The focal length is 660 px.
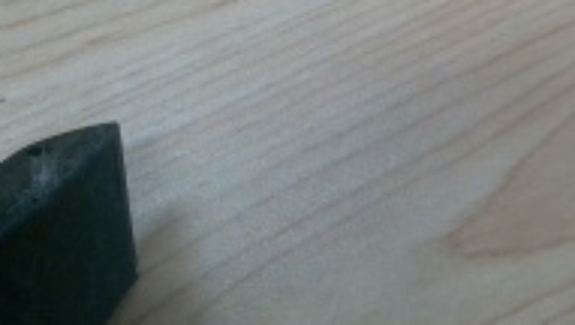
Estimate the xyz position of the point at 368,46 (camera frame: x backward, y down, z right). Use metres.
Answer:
(-0.113, -0.020, 0.014)

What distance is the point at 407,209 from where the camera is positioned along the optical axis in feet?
0.330

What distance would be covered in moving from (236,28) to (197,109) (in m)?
0.017

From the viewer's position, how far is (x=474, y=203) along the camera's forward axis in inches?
3.92

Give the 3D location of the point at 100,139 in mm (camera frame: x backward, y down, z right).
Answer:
(-86, -3, -23)

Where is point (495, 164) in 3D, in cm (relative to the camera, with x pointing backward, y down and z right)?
(-10.2, 0.0, 3.3)

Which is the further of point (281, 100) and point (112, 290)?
point (281, 100)

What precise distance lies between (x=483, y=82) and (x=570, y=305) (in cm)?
3.9

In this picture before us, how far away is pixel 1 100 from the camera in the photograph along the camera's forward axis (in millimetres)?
118

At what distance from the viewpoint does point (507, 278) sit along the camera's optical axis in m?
0.095

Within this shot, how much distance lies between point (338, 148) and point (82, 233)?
0.042 metres

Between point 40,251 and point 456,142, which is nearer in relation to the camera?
point 40,251

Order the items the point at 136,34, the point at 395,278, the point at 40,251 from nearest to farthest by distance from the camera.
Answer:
1. the point at 40,251
2. the point at 395,278
3. the point at 136,34

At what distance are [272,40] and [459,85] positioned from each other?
34 mm

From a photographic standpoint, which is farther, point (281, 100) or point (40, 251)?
point (281, 100)

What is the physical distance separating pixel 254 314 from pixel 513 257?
0.039m

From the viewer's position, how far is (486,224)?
0.322 ft

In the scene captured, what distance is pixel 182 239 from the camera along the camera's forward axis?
10.4 centimetres

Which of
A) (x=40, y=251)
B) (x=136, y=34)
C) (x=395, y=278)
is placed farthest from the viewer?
(x=136, y=34)

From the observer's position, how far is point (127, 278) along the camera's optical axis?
9.8cm

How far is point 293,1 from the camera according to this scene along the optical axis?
0.118 meters

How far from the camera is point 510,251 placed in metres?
0.096

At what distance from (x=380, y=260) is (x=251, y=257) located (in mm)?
20
